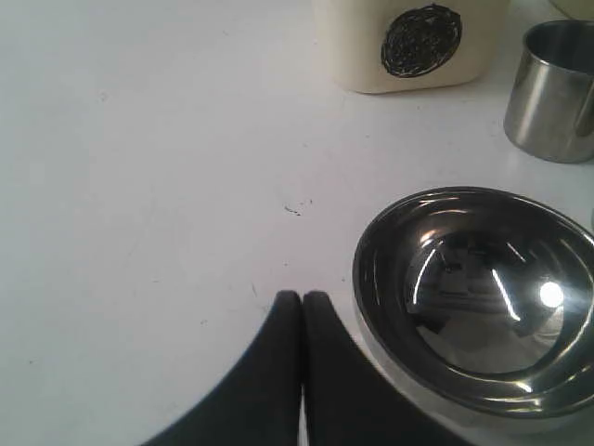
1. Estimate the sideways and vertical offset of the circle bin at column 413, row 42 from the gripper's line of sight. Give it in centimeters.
The offset is 9.6 cm right and 6.2 cm up.
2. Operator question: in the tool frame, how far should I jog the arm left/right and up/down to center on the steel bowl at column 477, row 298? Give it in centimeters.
To line the gripper up with the steel bowl at column 477, row 298 in its own frame, it should move 9.5 cm right and 6.1 cm down.
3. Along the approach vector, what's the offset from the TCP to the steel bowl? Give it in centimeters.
10.9 cm from the fingertips.
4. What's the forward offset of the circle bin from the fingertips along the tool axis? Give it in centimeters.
Roughly 30.1 cm.
